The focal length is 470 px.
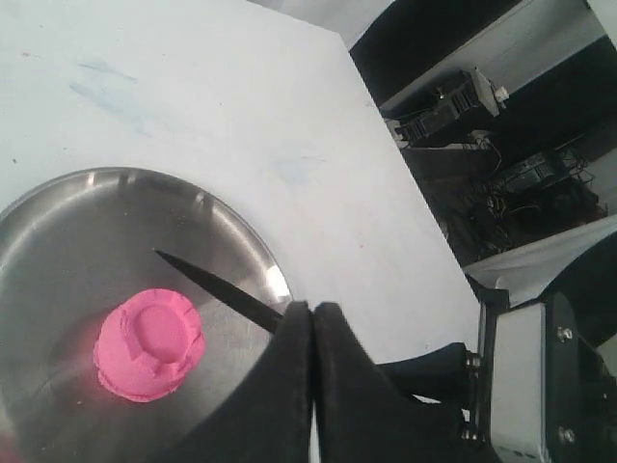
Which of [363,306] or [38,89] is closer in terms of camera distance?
[38,89]

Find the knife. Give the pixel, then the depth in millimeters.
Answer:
(213, 285), 399 millimeters

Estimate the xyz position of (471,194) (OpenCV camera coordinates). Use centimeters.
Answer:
(105.2, -9.7, 302.5)

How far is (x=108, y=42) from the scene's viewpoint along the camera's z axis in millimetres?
471

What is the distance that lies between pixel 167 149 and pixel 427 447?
1.365 feet

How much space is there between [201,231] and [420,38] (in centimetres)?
213.8

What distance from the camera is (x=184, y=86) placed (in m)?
0.51

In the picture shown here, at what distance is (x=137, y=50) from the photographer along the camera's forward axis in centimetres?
49.3

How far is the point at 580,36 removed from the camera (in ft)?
8.86

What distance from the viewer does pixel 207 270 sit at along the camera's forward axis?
402 millimetres

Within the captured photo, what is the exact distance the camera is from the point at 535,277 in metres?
1.96

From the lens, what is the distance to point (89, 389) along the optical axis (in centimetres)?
30.0

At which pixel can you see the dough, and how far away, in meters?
(150, 342), 0.314 meters

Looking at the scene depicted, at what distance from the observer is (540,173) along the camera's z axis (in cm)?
314.8

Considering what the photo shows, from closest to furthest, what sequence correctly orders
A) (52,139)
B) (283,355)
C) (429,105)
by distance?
(283,355) → (52,139) → (429,105)

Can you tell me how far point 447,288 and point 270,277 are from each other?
348 millimetres

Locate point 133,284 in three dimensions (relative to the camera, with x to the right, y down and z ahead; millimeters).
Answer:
(-127, 55, 350)

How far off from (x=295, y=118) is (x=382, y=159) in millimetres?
181

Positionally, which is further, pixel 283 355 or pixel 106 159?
pixel 106 159
